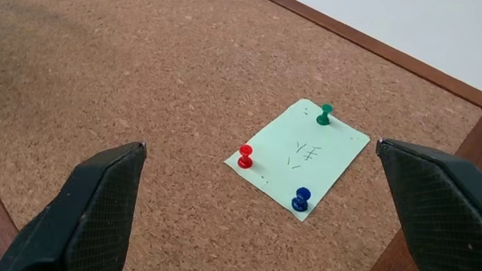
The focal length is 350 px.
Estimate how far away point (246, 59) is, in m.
0.254
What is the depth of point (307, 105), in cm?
22.4
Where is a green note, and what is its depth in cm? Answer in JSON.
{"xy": [297, 154], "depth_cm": 19.3}
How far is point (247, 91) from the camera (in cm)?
22.9
